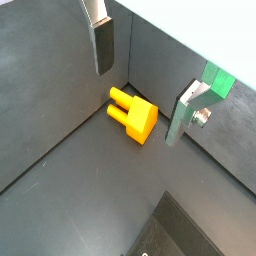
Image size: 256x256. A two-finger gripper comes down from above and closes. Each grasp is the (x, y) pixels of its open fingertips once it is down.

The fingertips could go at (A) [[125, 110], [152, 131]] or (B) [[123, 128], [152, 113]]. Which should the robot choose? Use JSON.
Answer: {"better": "A", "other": "finger_hits_object"}

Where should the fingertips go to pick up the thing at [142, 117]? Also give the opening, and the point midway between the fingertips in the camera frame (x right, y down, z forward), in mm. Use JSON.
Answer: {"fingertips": [[123, 111], [159, 121]], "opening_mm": 77, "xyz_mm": [34, -20, 324]}

